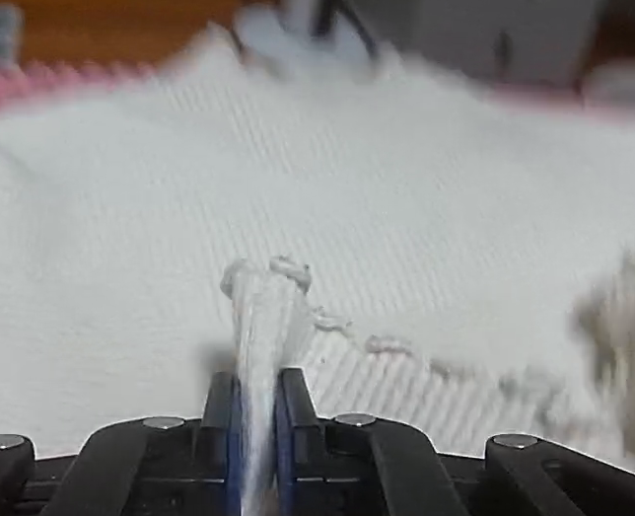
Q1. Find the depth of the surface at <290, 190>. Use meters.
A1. 0.265 meters.

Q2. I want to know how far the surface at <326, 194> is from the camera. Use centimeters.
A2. The camera is 26.4 centimeters from the surface at <326, 194>.

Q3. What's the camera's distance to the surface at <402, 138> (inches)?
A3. Around 12.1 inches.

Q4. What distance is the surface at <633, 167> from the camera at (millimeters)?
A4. The depth is 326 millimeters.

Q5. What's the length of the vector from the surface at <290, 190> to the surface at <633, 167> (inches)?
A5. It comes to 6.8 inches.

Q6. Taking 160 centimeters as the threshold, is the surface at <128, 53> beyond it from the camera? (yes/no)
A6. No

